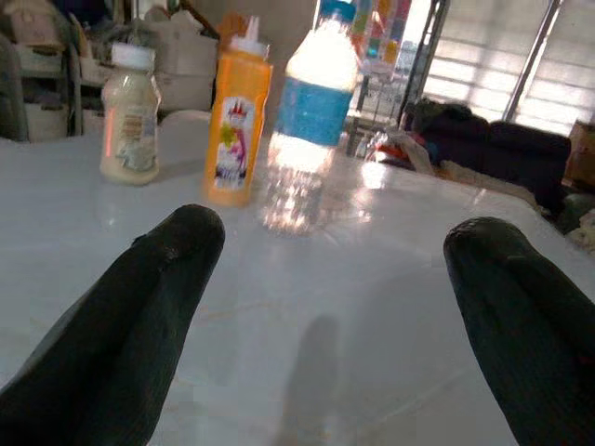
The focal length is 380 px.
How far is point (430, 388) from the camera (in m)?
0.205
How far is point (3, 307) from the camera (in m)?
0.193
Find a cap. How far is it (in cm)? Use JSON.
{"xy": [131, 56], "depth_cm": 33.9}
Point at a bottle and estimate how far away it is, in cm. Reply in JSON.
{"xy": [131, 97], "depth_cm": 34.7}
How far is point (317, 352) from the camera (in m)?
0.214
